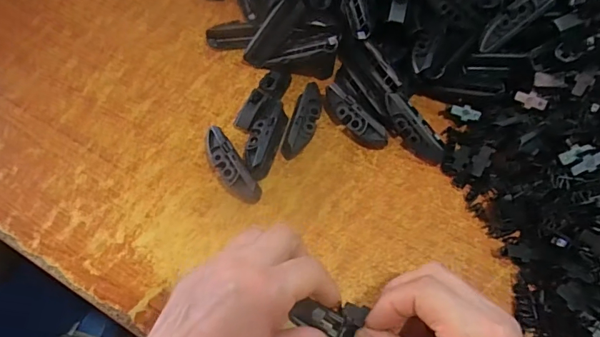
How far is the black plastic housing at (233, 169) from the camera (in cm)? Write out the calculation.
Edges: (208, 130), (256, 202)
Actual size: about 6.9 cm
Size in the image = sqrt((256 - 208)^2 + (202 - 130)^2) = 87 px
Focal length: about 460 px
Distance = focal length * actual size / size in the image = 460 * 6.9 / 87 = 36.5 cm
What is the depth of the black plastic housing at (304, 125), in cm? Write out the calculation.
Edges: (315, 82), (288, 160)
Actual size: about 7.0 cm
Size in the image = sqrt((315 - 288)^2 + (160 - 82)^2) = 83 px
Distance = focal length * actual size / size in the image = 460 * 7.0 / 83 = 38.8 cm
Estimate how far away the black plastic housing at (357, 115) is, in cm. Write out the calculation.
Edges: (326, 89), (386, 145)
Actual size: about 7.1 cm
Size in the image = sqrt((386 - 326)^2 + (145 - 89)^2) = 82 px
Distance = focal length * actual size / size in the image = 460 * 7.1 / 82 = 39.8 cm
